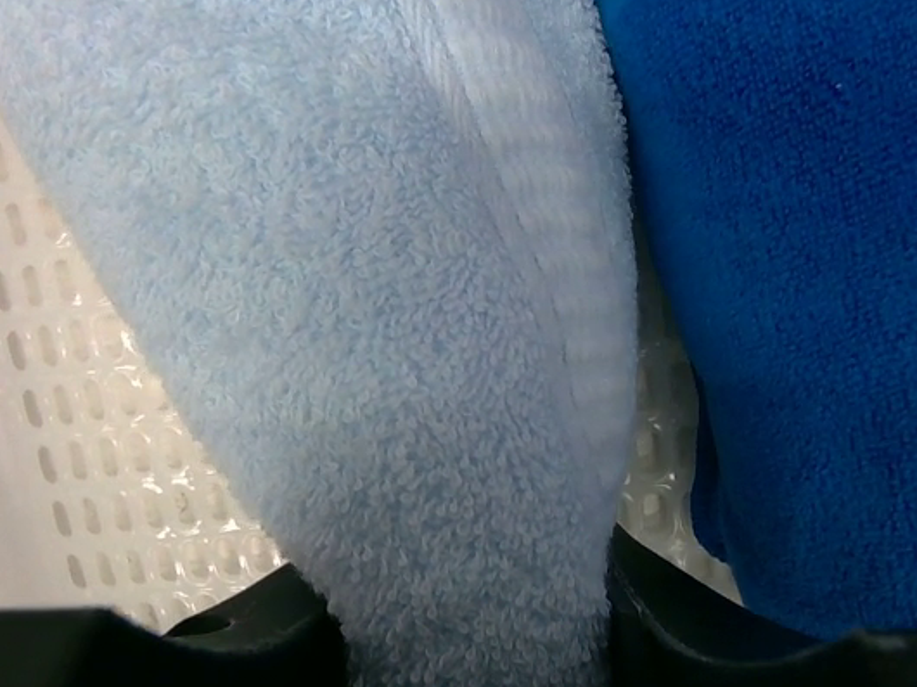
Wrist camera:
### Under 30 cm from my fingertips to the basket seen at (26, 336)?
yep

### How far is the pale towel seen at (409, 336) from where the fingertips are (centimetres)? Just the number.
8

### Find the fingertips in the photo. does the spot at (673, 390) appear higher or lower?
higher

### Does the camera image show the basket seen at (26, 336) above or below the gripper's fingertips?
above

